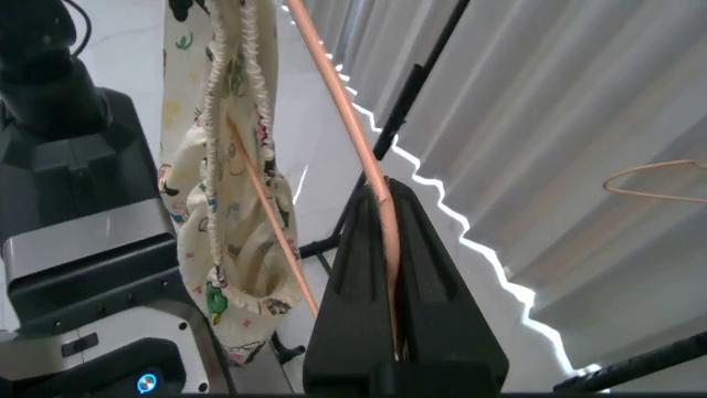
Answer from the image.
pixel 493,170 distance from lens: 144.1 cm
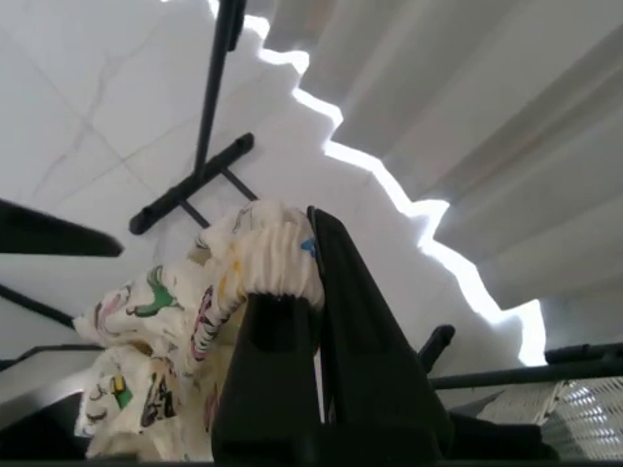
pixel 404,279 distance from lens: 114.8 cm
